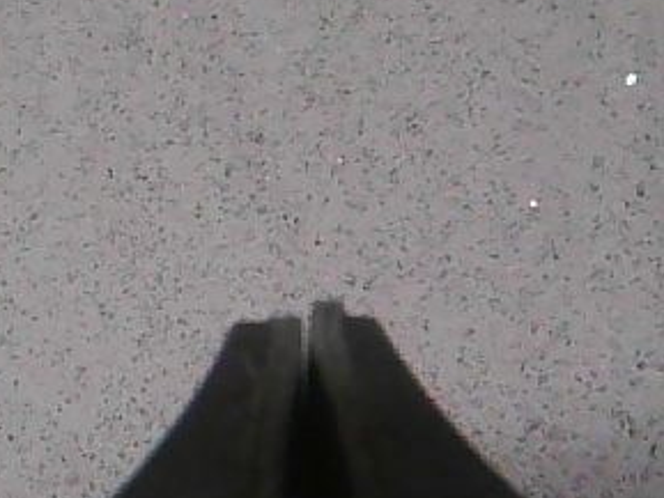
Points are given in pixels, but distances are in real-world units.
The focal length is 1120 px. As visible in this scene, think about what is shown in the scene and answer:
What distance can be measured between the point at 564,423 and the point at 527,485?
0.91 inches

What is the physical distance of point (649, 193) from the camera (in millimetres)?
398

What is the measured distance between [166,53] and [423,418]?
1.312 ft

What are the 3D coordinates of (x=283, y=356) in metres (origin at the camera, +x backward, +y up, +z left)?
(-0.109, -0.010, 0.005)

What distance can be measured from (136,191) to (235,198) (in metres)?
0.042

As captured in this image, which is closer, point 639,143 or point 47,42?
point 639,143

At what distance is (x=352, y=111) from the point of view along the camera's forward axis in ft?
1.448

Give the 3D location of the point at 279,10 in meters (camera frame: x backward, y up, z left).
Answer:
(-0.473, 0.102, 0.022)

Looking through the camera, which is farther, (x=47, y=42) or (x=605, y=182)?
(x=47, y=42)

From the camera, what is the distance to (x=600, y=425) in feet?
1.206

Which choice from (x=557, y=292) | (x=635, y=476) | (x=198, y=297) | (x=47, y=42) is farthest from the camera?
(x=47, y=42)

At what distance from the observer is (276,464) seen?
0.092 m

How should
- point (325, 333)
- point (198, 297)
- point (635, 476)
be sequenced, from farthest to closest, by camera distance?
point (198, 297) → point (635, 476) → point (325, 333)

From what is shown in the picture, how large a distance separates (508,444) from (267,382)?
0.279 m

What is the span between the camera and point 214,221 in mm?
433

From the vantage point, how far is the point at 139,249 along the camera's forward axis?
0.436 metres

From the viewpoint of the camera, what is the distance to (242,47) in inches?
18.41

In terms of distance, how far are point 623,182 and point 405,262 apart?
0.082 m

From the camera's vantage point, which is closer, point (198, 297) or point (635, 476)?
point (635, 476)

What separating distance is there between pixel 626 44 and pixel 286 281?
0.157 metres

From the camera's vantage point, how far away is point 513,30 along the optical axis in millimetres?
441

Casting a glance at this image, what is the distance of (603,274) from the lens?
389mm

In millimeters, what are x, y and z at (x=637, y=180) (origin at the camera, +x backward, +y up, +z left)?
(-401, 25, -108)
